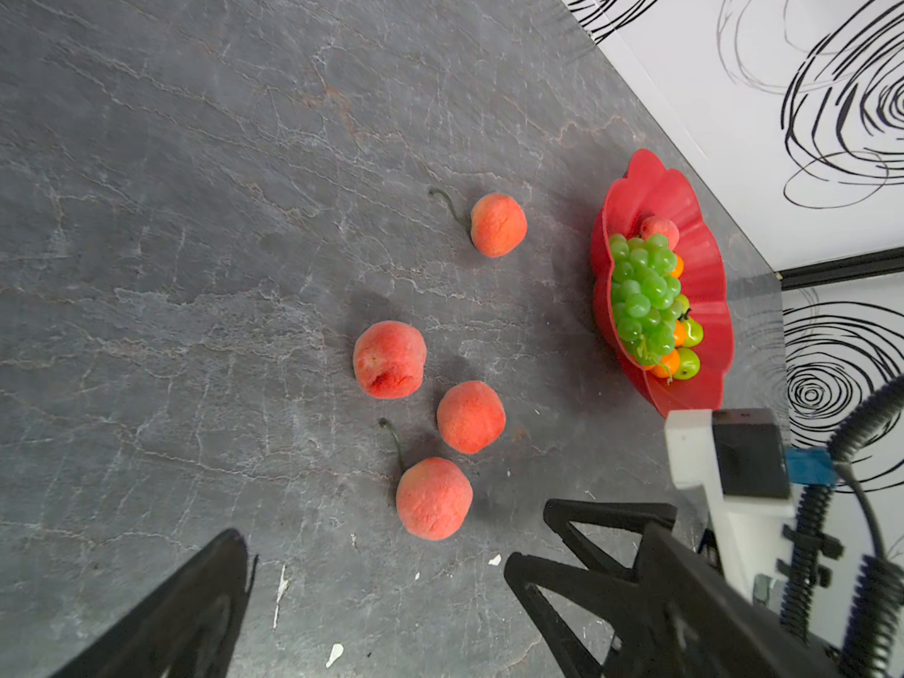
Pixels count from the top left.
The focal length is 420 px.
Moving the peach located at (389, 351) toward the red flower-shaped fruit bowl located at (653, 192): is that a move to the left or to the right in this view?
right
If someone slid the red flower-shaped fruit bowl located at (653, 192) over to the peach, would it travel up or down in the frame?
down
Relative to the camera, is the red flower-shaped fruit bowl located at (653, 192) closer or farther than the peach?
farther
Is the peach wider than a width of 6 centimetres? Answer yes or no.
No
